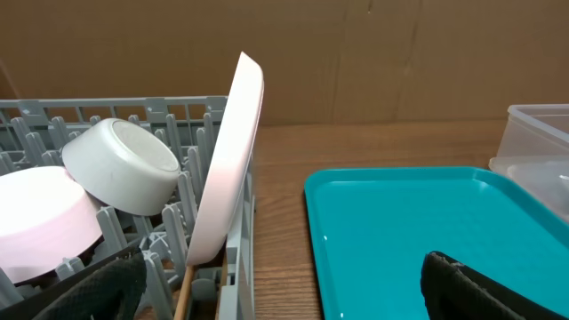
> How much distance separates the camera from point x=84, y=156? Reply in plain English.
26.4 centimetres from the camera.
> distance from point x=298, y=251 to point x=499, y=253? Reply in plain English.
Just about 22.2 centimetres.
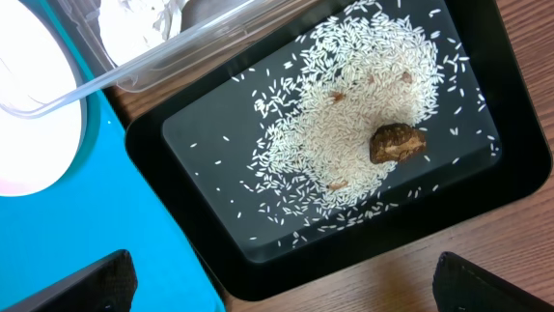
> How much distance separates the camera from point x=96, y=283? Reply in plain English.
7.8 centimetres from the camera.
> distance from point x=163, y=273 to point x=540, y=2? Reply in plain English.
Just about 40.2 centimetres.
